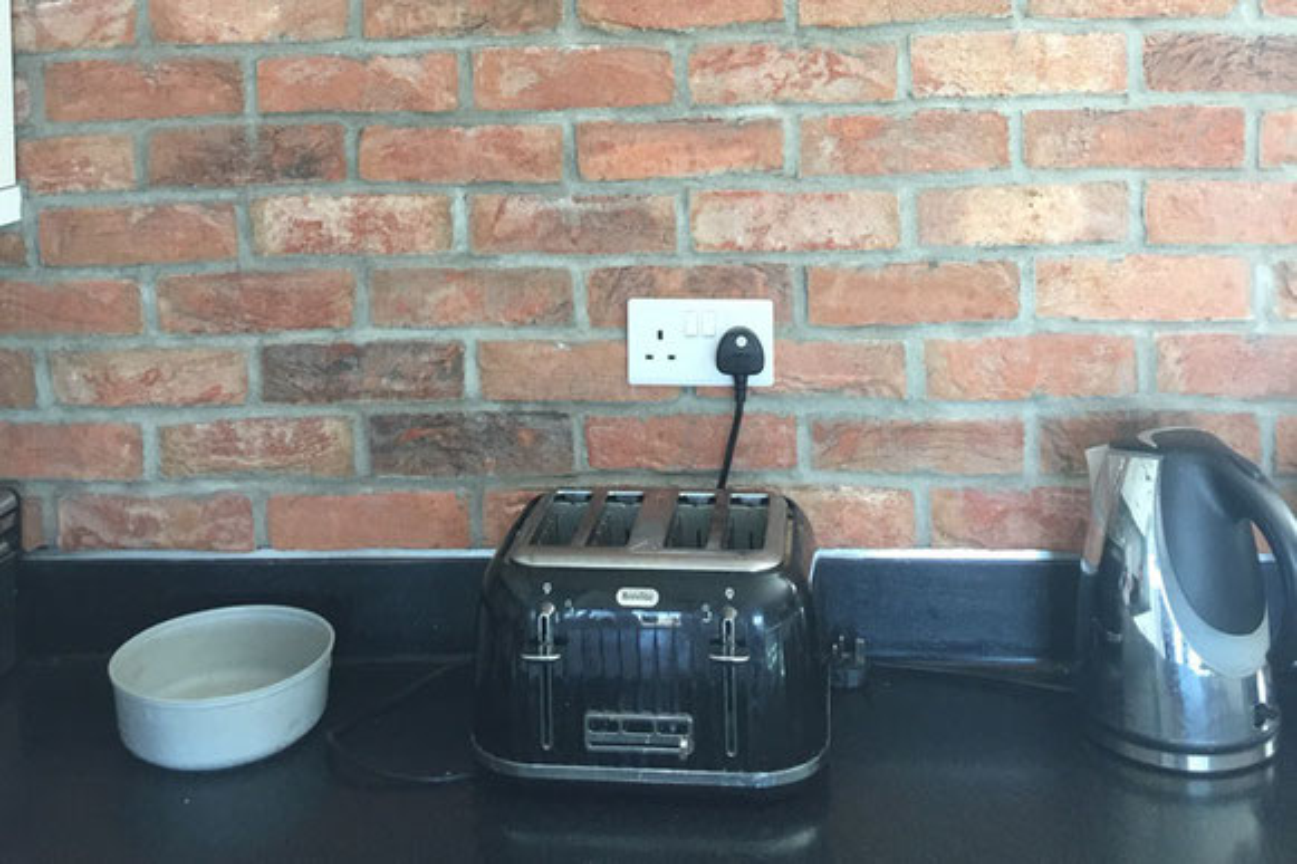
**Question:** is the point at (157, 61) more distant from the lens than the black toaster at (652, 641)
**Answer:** yes

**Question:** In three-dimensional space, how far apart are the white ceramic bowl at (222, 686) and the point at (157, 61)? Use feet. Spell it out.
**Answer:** two feet

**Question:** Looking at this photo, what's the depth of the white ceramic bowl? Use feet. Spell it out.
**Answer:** seven feet

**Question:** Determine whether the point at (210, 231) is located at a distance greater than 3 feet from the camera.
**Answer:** yes

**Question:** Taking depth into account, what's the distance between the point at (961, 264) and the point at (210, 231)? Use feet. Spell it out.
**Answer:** two feet

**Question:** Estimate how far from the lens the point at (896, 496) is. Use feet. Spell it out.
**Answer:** seven feet

